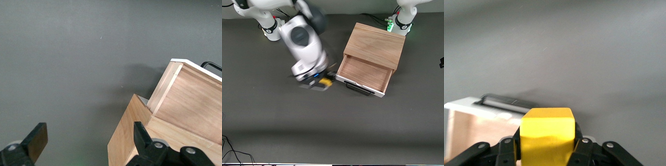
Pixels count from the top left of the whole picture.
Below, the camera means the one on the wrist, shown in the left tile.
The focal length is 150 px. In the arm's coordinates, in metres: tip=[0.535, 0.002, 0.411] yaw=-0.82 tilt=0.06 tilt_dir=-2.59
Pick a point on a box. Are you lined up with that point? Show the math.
Box: pixel (175, 127)
Where the gripper would land: (99, 75)
Error right in the picture ≈ 0.205 m
Error up in the picture ≈ -0.115 m
Picture right, in the arm's axes = (cos(yaw), sin(yaw)) = (cos(-0.82), sin(-0.82)) = (0.682, -0.731)
Picture up, in the arm's axes = (-sin(yaw), cos(yaw)) = (0.731, 0.682)
Move = error right · picture right + error up · picture up = 0.205 · (0.682, -0.731) + (-0.115) · (0.731, 0.682) = (0.056, -0.228) m
Goal = tip + move = (0.535, 0.002) + (0.056, -0.228) = (0.591, -0.226) m
Length of the move = √(0.056² + (-0.228)²) = 0.235 m
Lined up (within 0.02 m)? 0.235 ≥ 0.02, so no
